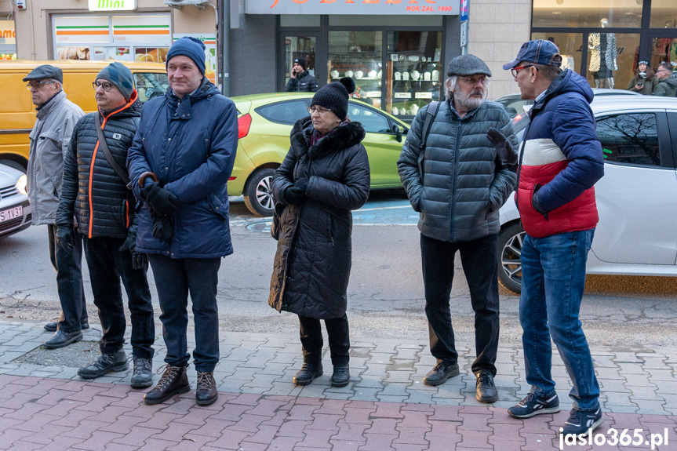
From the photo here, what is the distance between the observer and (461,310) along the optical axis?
6.20m

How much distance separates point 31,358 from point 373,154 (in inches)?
249

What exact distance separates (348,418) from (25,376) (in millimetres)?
2138

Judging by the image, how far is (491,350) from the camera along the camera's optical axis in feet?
14.1

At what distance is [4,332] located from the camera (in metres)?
5.52

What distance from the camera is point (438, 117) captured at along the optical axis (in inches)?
166

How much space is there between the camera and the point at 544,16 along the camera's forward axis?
1684 centimetres

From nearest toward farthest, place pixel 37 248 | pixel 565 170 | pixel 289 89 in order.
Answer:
pixel 565 170
pixel 37 248
pixel 289 89

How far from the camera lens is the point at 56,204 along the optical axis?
516 centimetres

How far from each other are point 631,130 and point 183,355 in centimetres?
410

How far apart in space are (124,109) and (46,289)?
3.04 meters

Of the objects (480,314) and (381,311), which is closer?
(480,314)

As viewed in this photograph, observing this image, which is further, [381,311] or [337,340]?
[381,311]

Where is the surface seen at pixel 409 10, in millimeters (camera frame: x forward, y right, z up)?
(16250, 1592, 4792)

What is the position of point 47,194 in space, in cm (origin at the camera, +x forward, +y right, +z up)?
(514, -205, 22)

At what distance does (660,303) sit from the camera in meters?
6.31

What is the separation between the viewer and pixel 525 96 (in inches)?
152

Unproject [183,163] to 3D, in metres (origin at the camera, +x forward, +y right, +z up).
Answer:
(4.12, -0.87, 0.35)

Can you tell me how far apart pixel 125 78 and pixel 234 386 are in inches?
79.5

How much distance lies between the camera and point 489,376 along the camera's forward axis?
14.1ft

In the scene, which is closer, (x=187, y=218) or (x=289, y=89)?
(x=187, y=218)

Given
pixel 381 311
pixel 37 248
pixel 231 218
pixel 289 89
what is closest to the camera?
pixel 381 311

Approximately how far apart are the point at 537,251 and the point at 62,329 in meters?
3.37
